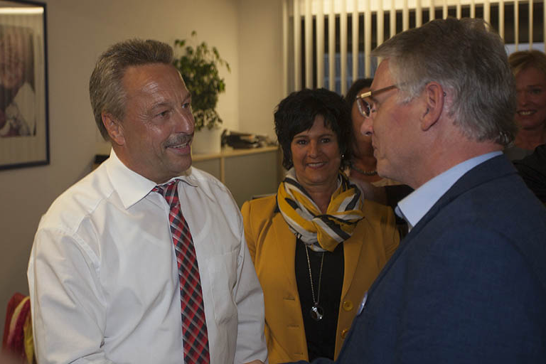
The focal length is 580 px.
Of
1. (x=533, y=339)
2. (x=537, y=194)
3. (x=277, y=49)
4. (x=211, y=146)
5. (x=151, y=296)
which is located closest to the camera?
(x=533, y=339)

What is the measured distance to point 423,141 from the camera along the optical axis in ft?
4.07

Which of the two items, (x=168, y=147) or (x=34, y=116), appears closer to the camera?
(x=168, y=147)

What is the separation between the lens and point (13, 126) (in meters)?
3.69

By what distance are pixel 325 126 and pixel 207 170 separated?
2.54 metres

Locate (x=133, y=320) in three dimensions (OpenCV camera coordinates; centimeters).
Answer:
(-37, 37, 152)

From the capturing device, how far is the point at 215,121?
517 centimetres

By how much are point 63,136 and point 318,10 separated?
315 cm

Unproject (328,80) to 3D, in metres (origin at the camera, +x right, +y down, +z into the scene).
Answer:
(0.59, -1.08, 6.12)

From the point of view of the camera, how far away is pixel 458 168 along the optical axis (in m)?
1.21

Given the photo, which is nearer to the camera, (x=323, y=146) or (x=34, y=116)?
(x=323, y=146)

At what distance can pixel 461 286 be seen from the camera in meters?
0.98

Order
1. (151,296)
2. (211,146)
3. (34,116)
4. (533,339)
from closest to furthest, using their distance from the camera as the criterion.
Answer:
(533,339) < (151,296) < (34,116) < (211,146)

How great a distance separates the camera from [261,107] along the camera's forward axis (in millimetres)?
6461

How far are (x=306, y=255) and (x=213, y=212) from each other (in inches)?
25.0

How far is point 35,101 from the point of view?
3827 mm

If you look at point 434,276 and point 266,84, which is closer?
point 434,276

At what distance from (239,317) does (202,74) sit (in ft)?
11.9

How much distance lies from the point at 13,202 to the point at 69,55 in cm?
112

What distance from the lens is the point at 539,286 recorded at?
3.27 feet

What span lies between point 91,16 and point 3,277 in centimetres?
198

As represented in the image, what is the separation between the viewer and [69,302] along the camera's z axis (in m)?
1.42

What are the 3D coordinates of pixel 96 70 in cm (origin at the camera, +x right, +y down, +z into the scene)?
(-53, -33, 172)
